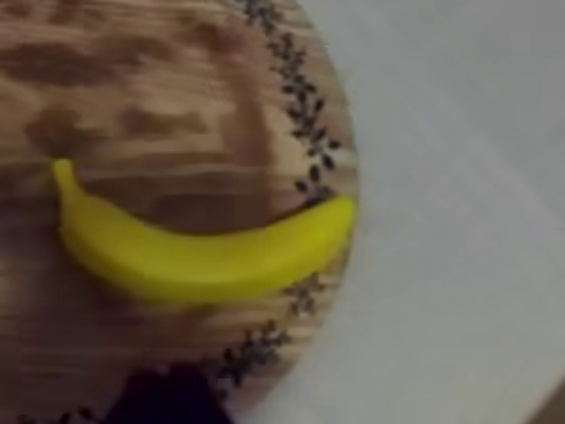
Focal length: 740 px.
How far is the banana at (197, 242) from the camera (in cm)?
33.9
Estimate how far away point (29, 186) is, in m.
0.354
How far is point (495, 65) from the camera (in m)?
0.405
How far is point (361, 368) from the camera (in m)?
0.366
